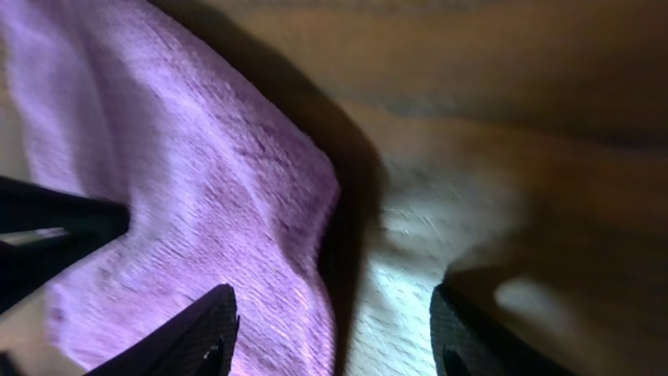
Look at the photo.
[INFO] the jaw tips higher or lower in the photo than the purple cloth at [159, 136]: lower
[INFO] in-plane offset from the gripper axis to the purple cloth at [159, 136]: left 7.9 cm, then up 2.8 cm
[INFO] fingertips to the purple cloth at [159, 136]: 11.4 cm
